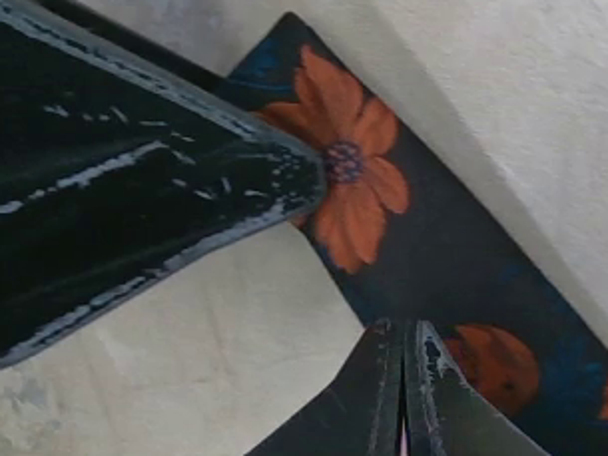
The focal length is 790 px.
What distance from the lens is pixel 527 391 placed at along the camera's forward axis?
16.1 cm

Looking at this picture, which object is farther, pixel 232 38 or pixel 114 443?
pixel 114 443

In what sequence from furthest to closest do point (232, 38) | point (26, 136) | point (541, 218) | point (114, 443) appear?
1. point (114, 443)
2. point (232, 38)
3. point (541, 218)
4. point (26, 136)

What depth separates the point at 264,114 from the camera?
0.19m

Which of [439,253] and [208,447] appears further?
[208,447]

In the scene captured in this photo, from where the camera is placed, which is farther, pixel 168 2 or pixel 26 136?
pixel 168 2

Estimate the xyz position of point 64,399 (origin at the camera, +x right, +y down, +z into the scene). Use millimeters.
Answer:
(-71, 51, 244)

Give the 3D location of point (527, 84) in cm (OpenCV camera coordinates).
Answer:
(5.0, -3.2, 17.2)

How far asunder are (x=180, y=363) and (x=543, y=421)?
0.10 meters

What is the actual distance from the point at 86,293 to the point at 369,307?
66 millimetres

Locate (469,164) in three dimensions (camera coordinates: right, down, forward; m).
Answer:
(0.039, -0.015, 0.179)

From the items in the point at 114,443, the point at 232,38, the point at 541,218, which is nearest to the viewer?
the point at 541,218

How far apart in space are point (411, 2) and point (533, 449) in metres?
0.13

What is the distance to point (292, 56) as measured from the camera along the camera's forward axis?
0.19 m

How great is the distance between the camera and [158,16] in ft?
0.74

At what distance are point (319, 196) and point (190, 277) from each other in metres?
0.07

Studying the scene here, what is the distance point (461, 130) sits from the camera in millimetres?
180

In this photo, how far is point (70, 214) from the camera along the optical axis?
142 mm

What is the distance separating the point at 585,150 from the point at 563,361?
46mm

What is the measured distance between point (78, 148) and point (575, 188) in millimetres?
101

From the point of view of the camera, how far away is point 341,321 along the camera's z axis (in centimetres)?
19.7

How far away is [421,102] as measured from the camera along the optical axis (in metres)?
0.18

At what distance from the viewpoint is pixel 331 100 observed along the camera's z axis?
0.18 metres
